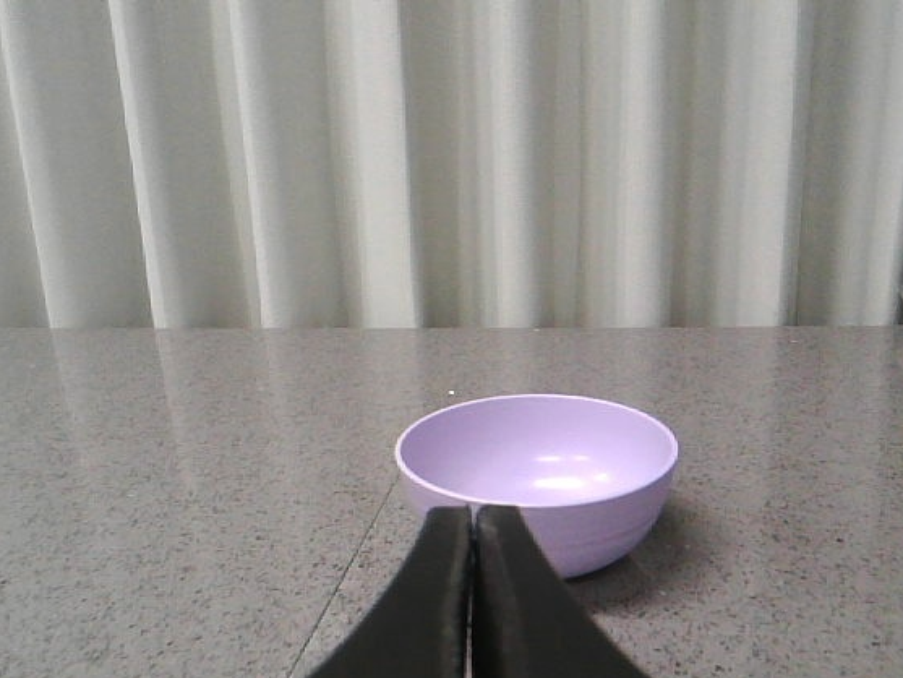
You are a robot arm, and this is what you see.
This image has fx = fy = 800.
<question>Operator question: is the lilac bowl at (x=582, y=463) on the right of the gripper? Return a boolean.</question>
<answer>True</answer>
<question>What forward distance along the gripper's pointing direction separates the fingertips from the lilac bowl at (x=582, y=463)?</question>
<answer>Close to 279 millimetres.</answer>
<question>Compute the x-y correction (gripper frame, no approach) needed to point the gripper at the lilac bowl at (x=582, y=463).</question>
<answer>Move 60 millimetres right and 133 millimetres down.</answer>
